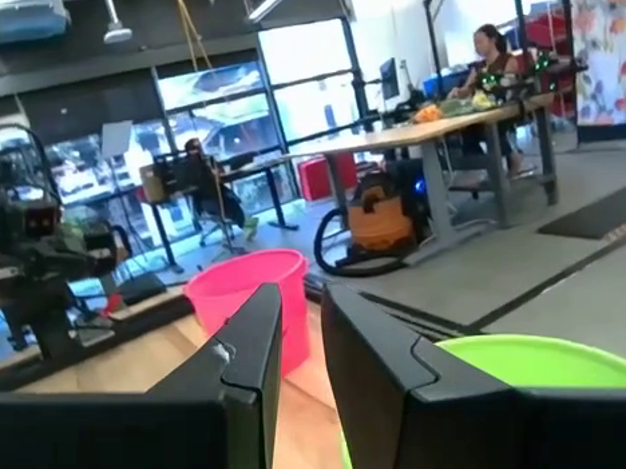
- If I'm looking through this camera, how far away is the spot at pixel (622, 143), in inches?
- 190.9 inches
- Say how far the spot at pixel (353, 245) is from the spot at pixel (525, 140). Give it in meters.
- 1.817 meters
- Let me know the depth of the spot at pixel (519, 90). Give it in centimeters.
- 328.3 centimeters
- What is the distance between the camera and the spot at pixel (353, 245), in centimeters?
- 345.7 centimeters
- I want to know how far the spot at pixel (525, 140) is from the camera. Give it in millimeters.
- 3934 millimeters
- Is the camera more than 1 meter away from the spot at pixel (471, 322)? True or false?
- true
